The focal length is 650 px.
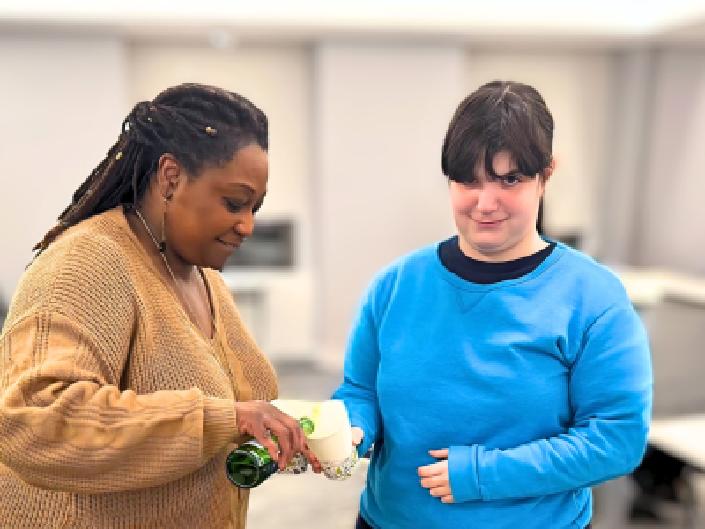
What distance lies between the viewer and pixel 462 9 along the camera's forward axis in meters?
4.57

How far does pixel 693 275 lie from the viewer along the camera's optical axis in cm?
567

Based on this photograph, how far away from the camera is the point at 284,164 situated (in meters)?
5.11

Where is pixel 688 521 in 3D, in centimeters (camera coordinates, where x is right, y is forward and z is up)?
(140, 280, -108)

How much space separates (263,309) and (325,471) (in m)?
4.26

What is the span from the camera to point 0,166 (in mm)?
4420

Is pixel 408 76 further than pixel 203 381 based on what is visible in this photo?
Yes

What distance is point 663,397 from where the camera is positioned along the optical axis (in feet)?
9.57

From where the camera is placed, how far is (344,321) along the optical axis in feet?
17.0

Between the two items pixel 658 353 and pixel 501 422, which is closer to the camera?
pixel 501 422

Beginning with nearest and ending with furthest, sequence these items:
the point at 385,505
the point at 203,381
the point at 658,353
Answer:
the point at 203,381 < the point at 385,505 < the point at 658,353

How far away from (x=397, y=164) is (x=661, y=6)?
2.10 m

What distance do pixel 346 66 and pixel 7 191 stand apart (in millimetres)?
2563

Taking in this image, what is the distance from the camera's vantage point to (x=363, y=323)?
1160 millimetres

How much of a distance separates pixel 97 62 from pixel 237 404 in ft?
13.9

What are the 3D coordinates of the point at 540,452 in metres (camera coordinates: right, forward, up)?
(0.28, 0.99, -0.28)

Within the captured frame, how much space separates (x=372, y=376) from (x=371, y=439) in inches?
4.5

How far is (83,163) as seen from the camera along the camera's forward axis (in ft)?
14.8

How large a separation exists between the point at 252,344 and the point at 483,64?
183 inches

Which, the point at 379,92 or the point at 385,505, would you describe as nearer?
the point at 385,505

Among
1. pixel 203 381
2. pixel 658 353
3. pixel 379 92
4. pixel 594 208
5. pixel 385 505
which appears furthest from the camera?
pixel 594 208

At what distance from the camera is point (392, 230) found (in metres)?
5.03

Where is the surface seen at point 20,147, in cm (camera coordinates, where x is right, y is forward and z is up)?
(-230, 441, 81)
